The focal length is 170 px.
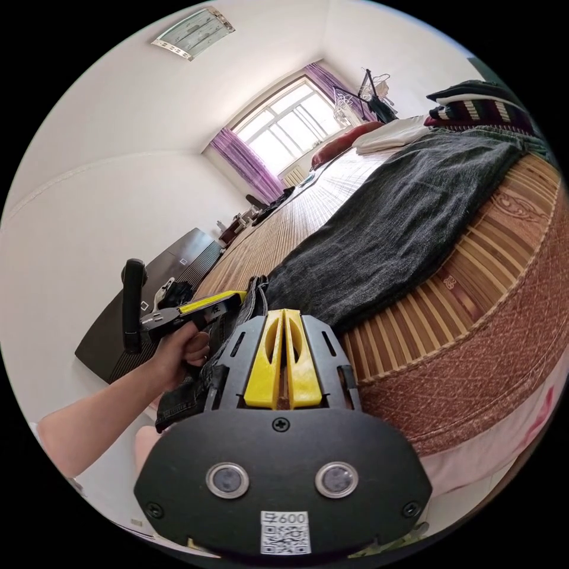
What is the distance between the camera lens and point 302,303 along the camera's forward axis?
0.832 ft

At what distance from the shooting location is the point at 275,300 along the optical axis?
0.335 m

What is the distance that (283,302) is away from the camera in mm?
313
